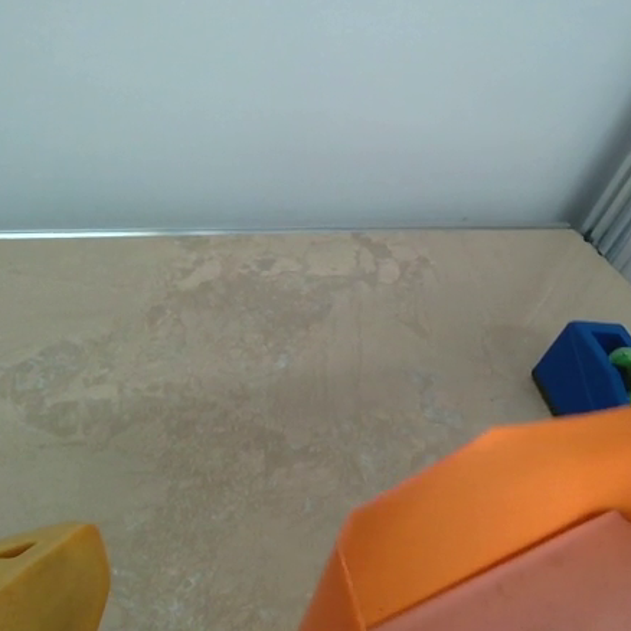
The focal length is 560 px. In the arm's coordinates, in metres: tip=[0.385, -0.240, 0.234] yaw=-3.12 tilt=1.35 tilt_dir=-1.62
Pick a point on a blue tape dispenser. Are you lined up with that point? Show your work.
Blue tape dispenser: pixel (588, 365)
Spot straight below the gripper: (353, 575)
Error right in the picture ≈ 0.224 m
Error up in the picture ≈ 0.273 m
Picture right, in the arm's axes = (cos(yaw), sin(yaw)) = (cos(-3.12), sin(-3.12)) = (-1.000, -0.022)
Picture up, in the arm's axes = (-sin(yaw), cos(yaw)) = (0.022, -1.000)
Move = error right × picture right + error up × picture up = 0.224 × (-1.000, -0.022) + 0.273 × (0.022, -1.000) = (-0.218, -0.278) m
Target = tip + move = (0.385, -0.240) + (-0.218, -0.278) = (0.167, -0.518) m
Distance to move = √((-0.218)² + (-0.278)²) = 0.353 m
Lined up (within 0.02 m)? 0.353 ≥ 0.02, so no
